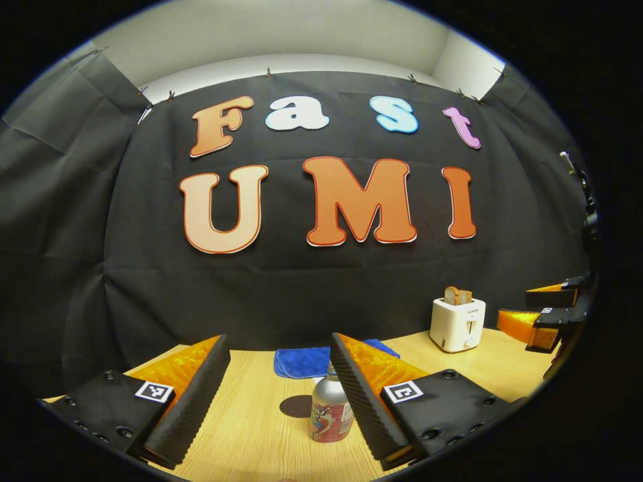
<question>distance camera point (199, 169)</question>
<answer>approximately 23.4 inches</answer>
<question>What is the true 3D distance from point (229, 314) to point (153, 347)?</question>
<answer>approximately 13.9 inches</answer>
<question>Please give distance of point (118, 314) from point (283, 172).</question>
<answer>approximately 32.7 inches</answer>
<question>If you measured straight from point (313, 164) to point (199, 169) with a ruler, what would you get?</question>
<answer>approximately 15.1 inches</answer>
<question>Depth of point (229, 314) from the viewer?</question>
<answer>approximately 22.2 inches</answer>
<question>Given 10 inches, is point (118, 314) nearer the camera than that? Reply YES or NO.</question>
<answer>NO</answer>
